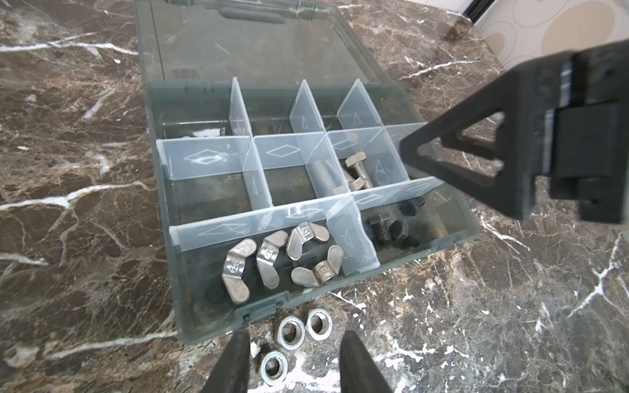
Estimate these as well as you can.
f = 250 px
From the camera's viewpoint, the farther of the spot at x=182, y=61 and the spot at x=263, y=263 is the spot at x=182, y=61.
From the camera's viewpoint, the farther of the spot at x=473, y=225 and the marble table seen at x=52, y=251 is the spot at x=473, y=225.
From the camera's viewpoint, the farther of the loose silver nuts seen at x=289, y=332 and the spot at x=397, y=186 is the spot at x=397, y=186.
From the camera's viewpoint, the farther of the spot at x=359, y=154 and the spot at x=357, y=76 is the spot at x=357, y=76.
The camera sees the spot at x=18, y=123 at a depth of 19.9 centimetres.
